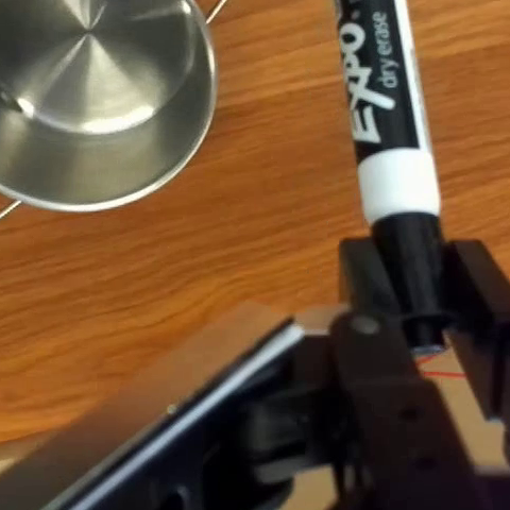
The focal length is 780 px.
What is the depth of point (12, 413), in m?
0.396
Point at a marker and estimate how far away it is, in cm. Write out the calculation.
Position in the image: (398, 179)
Endpoints: (348, 118), (423, 106)
Size in the image = sqrt((423 - 348)^2 + (118 - 106)^2) = 76 px
Physical size: about 1.6 cm
Depth = focal length * physical size / size in the image = 780 * 1.6 / 76 = 16.4 cm
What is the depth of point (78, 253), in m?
0.360
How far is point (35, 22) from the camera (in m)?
0.309
